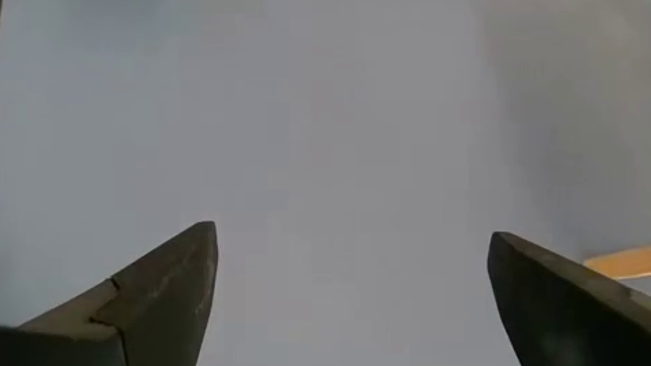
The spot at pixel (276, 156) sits 0.342 meters from the camera.
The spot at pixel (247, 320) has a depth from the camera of 0.294 meters.
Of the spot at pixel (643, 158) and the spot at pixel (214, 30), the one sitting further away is the spot at pixel (643, 158).
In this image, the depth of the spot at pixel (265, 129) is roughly 0.346 meters.
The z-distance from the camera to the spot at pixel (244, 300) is 0.298 meters.
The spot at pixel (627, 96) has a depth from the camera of 0.492 meters.
